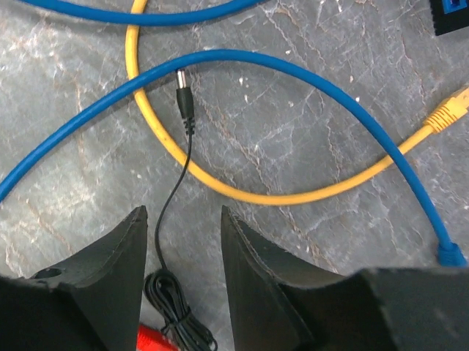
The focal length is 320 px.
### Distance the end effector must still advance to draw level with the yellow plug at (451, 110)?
7.7cm

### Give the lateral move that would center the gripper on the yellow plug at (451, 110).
right by 16.7cm

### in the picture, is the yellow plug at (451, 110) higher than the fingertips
yes

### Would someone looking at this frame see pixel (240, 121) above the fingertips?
yes

